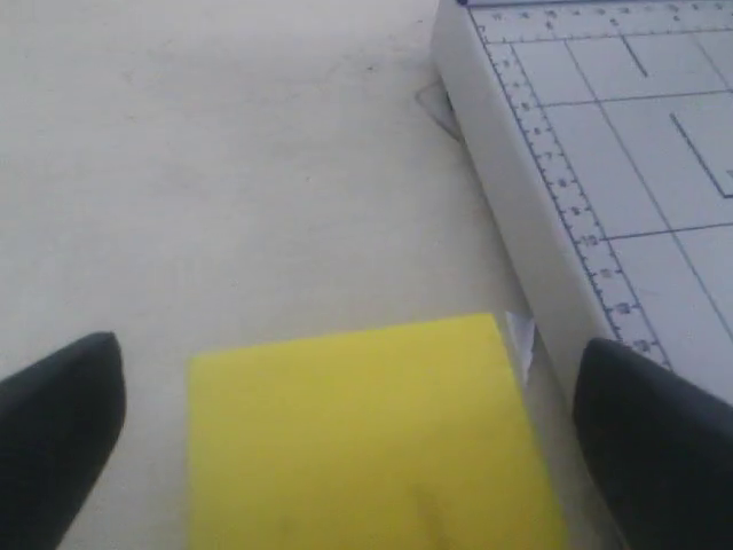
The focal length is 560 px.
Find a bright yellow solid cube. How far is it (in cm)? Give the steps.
Position in the image: (367, 453)
Opposite edges: (189, 431), (534, 431)
Span in the image = 534 − 189 = 345 px
Actual span ≈ 5.8 cm
Distance = focal length × actual span / span in the image = 560 × 5.8 / 345 = 9.4 cm
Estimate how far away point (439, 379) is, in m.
0.102
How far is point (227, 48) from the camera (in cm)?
23.9
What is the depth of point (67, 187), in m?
0.194
